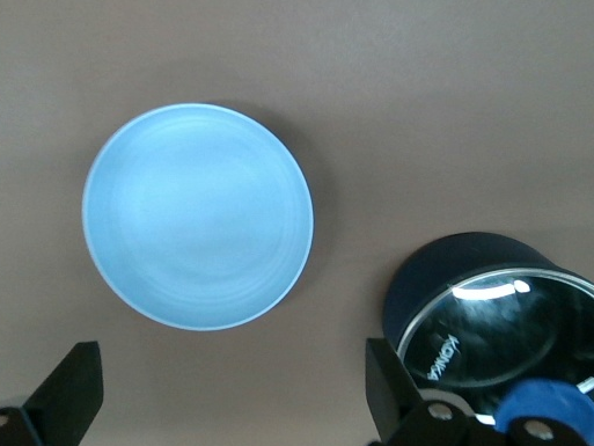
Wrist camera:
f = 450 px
[request] Is a right pan the correct fix for the blue plate at 197,203 being off-centre?
[reply] No.
[request] Which side of the image, right or left, is nearer to the blue plate at 197,203?
[reply] Left.
